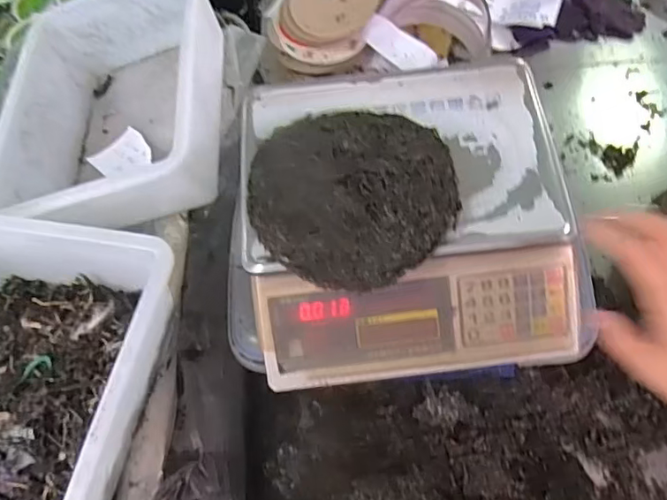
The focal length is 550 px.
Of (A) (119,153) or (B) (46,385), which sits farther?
(A) (119,153)

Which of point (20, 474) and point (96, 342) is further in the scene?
point (96, 342)

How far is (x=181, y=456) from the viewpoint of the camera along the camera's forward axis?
56.8 centimetres

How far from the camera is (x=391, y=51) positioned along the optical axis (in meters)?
0.84

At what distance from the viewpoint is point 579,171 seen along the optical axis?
2.868 feet

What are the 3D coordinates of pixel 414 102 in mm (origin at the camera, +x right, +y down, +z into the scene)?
(89, -161, 590)

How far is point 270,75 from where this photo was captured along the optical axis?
0.99 metres

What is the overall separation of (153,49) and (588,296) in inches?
27.17

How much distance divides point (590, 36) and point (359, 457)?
0.86m

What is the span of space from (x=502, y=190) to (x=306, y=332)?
0.788ft

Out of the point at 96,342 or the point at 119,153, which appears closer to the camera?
the point at 96,342

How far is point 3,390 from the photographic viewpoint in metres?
0.56

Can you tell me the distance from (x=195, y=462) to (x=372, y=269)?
284mm

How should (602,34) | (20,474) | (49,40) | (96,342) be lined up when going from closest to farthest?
(20,474), (96,342), (49,40), (602,34)

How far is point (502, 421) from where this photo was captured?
0.68 m

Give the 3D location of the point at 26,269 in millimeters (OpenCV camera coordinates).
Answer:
(-342, 22, 625)

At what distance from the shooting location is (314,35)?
80.6 cm

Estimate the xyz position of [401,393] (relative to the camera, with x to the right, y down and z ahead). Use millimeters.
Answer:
(86, 179, 678)

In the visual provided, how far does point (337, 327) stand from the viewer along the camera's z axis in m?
0.54

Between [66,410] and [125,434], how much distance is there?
0.230ft

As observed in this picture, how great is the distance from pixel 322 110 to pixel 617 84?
651mm

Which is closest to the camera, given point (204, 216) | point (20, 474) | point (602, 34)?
point (20, 474)

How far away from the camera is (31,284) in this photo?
636 millimetres
